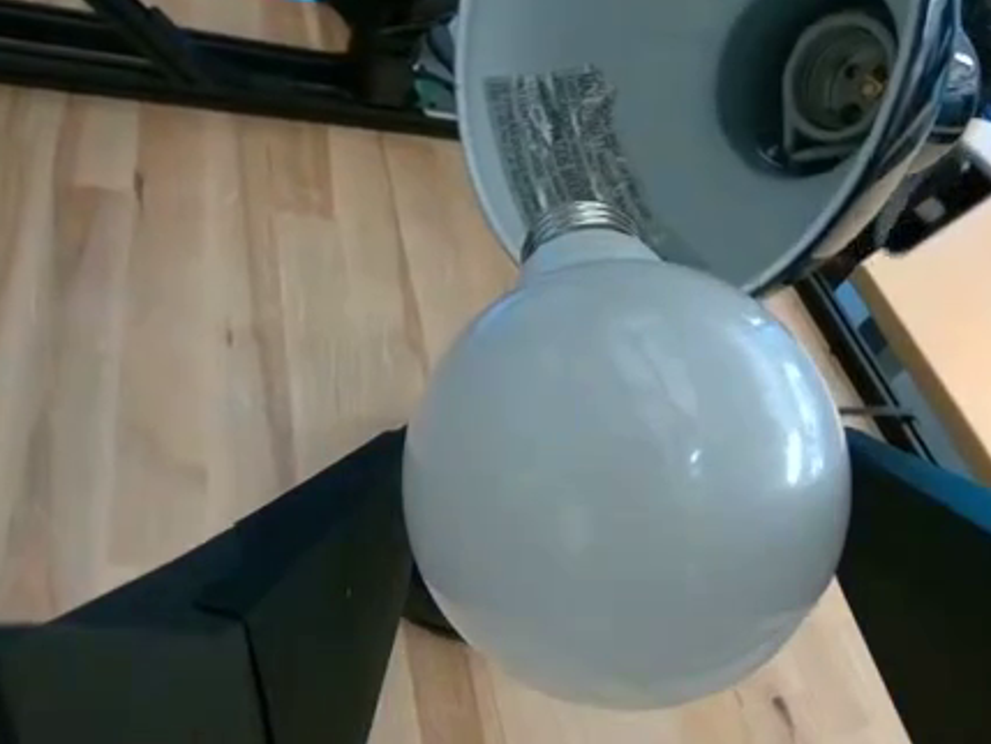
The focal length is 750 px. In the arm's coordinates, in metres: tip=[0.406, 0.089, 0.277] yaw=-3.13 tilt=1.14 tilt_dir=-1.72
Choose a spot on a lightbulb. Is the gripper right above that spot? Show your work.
Lightbulb: pixel (627, 484)
Going straight down, the gripper lands at: (625, 462)
Error right in the image ≈ -0.009 m
Error up in the image ≈ -0.017 m
Image right, in the arm's axes = (cos(yaw), sin(yaw)) = (cos(-3.13), sin(-3.13)) = (-1.000, -0.012)
Image up, in the arm's axes = (-sin(yaw), cos(yaw)) = (0.012, -1.000)
Move = error right × image right + error up × image up = -0.009 × (-1.000, -0.012) + (-0.017) × (0.012, -1.000) = (0.009, 0.017) m
Goal = tip + move = (0.406, 0.089) + (0.009, 0.017) = (0.415, 0.106) m
Distance to move = √(0.009² + 0.017²) = 0.019 m
Lined up (within 0.02 m)? 0.019 < 0.02, so yes
